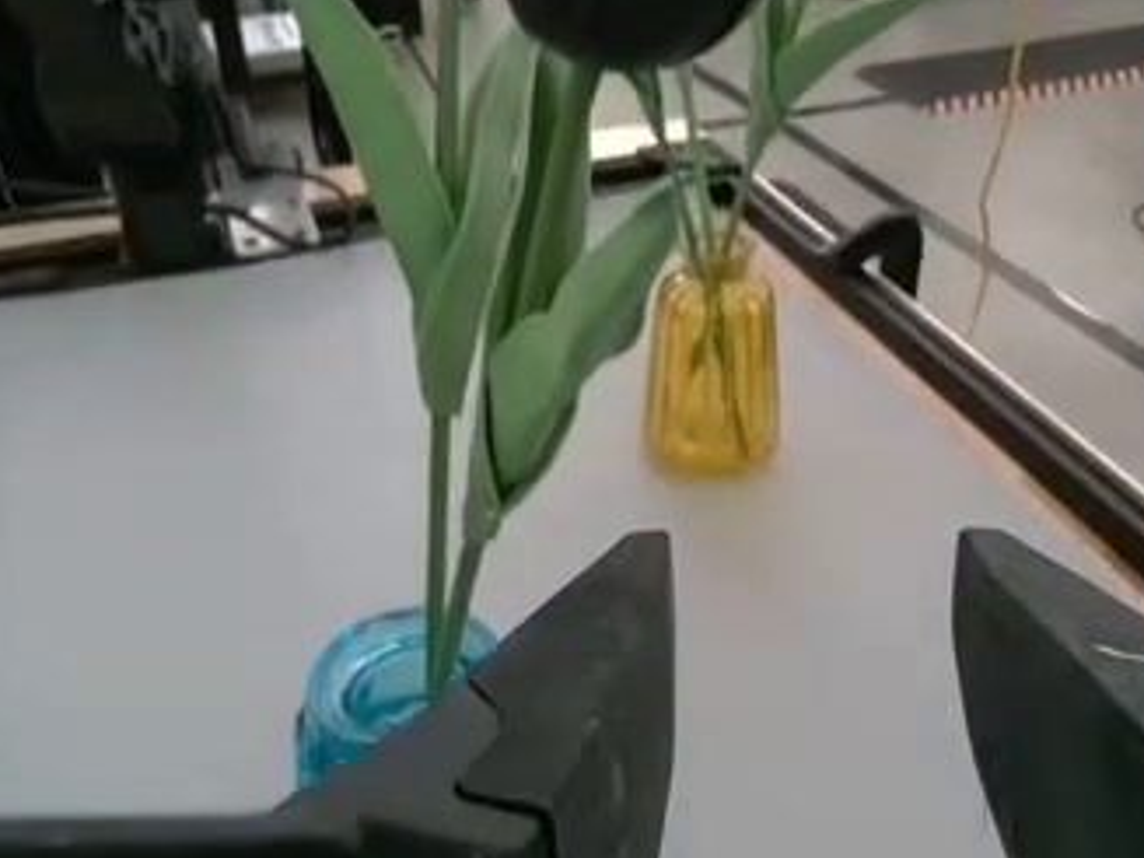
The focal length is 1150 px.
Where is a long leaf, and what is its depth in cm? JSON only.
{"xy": [348, 54], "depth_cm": 23.6}
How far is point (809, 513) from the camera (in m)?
0.53
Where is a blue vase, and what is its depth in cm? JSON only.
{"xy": [362, 688], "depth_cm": 27.2}
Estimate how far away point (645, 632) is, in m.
0.08
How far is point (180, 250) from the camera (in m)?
0.71
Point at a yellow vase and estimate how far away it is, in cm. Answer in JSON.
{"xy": [711, 369], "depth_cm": 53.2}
